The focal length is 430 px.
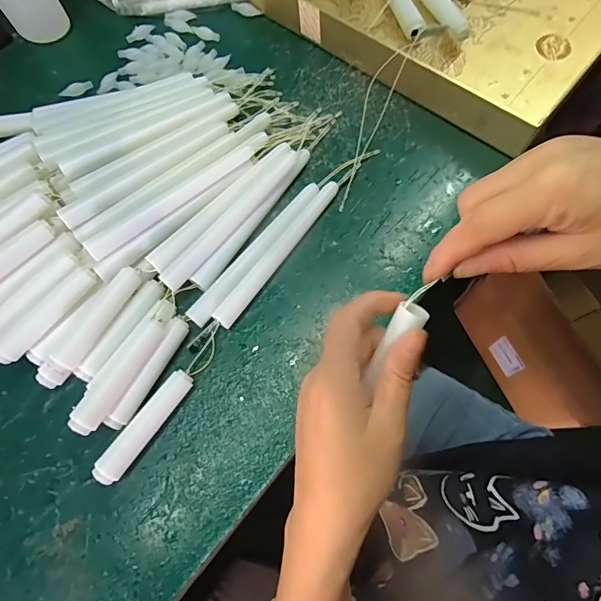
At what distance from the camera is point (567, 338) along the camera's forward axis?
0.718m

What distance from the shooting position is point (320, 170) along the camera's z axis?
377 millimetres

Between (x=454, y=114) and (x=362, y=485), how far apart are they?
0.315 metres

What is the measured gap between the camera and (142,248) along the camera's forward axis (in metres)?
0.334

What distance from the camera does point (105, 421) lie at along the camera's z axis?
1.002 feet

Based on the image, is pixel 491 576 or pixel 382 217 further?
pixel 382 217

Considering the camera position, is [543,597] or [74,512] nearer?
[543,597]

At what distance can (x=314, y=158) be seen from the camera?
0.383 m

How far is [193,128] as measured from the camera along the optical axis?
1.185 feet

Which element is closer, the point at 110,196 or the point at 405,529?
the point at 110,196

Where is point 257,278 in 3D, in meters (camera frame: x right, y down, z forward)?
(-0.035, -0.018, 0.348)

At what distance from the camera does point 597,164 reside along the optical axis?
0.184 meters

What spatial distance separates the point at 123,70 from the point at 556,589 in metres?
0.520

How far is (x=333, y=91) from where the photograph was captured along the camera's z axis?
40.3 cm

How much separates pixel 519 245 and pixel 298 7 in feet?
1.065

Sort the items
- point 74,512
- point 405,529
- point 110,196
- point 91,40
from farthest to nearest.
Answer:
point 91,40 > point 405,529 > point 110,196 > point 74,512

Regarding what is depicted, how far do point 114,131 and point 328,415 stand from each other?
29.2cm

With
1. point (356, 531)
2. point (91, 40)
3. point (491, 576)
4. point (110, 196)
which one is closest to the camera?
point (356, 531)

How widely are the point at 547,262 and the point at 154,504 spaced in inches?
11.51

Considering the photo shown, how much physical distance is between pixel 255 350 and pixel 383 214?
6.10 inches

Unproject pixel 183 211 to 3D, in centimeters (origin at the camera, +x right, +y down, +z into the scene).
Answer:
(-9.2, -7.0, 34.1)

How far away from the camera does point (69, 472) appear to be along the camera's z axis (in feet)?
1.037

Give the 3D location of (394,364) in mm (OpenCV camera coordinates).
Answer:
(49, 33, 224)
